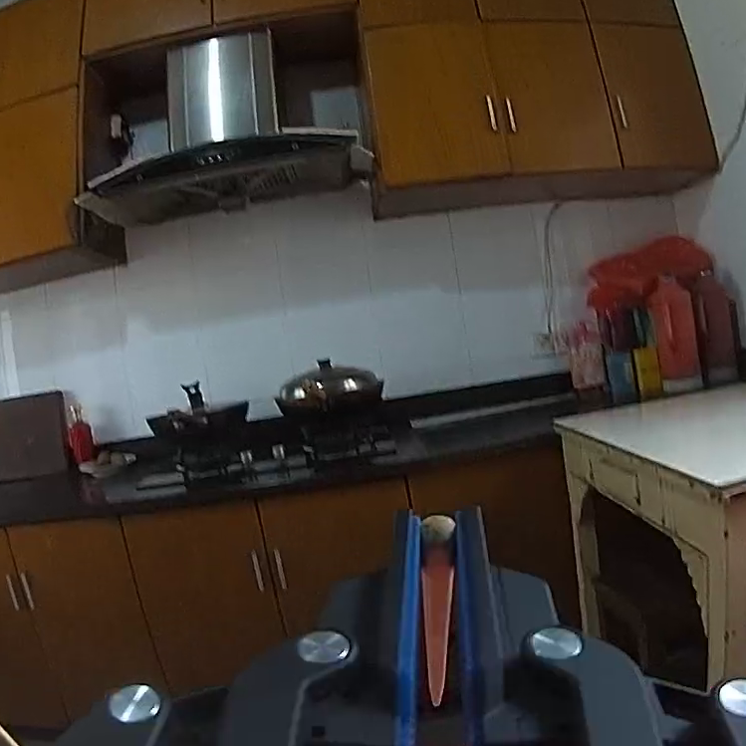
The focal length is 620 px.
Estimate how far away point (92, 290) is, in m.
1.905
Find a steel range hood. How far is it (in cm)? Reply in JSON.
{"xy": [231, 157], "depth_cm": 153.2}
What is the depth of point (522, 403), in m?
2.075
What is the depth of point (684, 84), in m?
1.773
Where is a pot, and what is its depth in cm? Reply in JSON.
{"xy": [320, 390], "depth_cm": 165.2}
